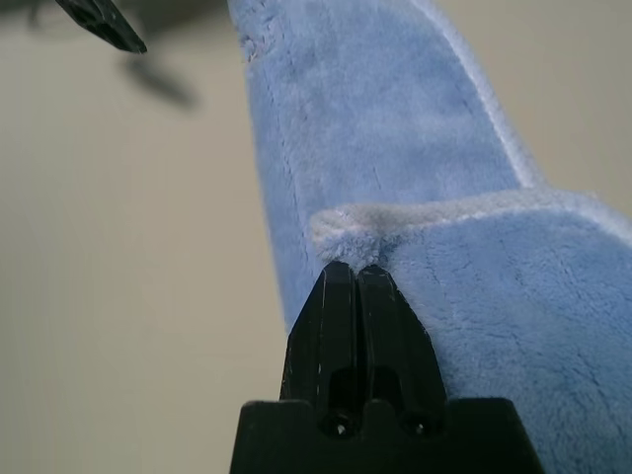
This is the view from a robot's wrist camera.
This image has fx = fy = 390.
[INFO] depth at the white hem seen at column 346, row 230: 13 centimetres
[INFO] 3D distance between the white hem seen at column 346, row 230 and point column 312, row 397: 7 centimetres
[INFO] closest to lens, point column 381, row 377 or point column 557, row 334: Point column 381, row 377
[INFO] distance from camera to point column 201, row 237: 16 centimetres
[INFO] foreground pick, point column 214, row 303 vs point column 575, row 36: Point column 214, row 303
